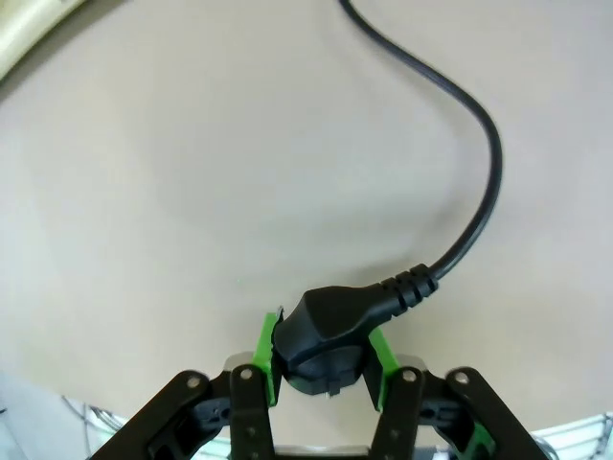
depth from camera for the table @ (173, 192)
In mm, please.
Seen from the camera, the table @ (173, 192) lies at a depth of 233 millimetres.

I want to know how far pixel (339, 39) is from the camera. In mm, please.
The range from the camera to pixel (339, 39) is 191 millimetres.

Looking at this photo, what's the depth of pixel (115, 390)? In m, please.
The distance from the camera to pixel (115, 390) is 0.28 metres.

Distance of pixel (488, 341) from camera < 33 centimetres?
yes

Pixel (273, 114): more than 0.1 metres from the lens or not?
yes

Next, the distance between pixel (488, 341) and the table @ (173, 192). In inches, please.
The 3D distance between pixel (488, 341) and the table @ (173, 192) comes to 9 inches.

